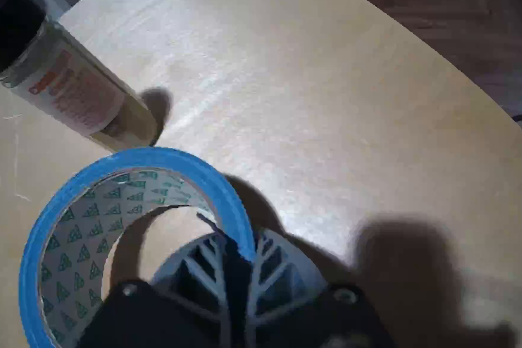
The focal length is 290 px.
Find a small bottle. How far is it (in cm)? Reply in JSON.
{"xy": [12, 45], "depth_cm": 10.6}
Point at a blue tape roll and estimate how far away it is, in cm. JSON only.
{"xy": [208, 180], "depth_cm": 11.2}
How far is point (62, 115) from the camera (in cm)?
14.4
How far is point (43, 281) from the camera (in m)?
0.102
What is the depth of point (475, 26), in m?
0.920
